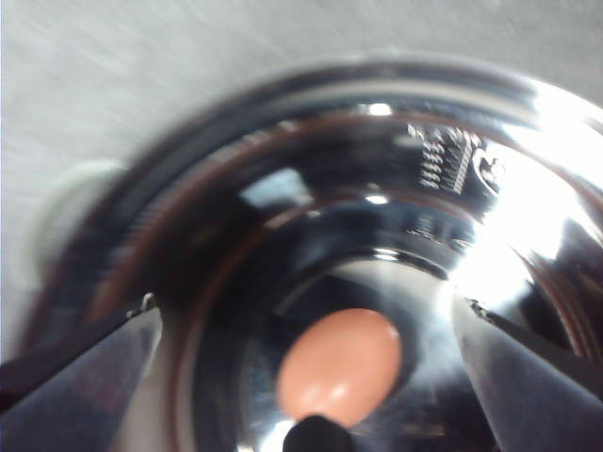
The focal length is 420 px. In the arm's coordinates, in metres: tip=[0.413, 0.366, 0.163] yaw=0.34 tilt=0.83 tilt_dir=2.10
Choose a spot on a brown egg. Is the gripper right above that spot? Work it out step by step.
Brown egg: pixel (339, 365)
Where the gripper would land: (330, 336)
Gap right in the picture ≈ 0.004 m
Gap up in the picture ≈ -0.012 m
Picture right, in the arm's axes = (cos(yaw), sin(yaw)) = (cos(0.34), sin(0.34)) = (0.943, 0.333)
Picture up, in the arm's axes = (-sin(yaw), cos(yaw)) = (-0.333, 0.943)
Move = gap right * picture right + gap up * picture up = 0.004 * (0.943, 0.333) + (-0.012) * (-0.333, 0.943) = (0.008, -0.010) m
Goal = tip + move = (0.413, 0.366) + (0.008, -0.010) = (0.421, 0.356) m
Length of the move = sqrt(0.008^2 + (-0.010)^2) = 0.013 m
Lined up (within 0.02 m)? 0.013 < 0.02, so yes
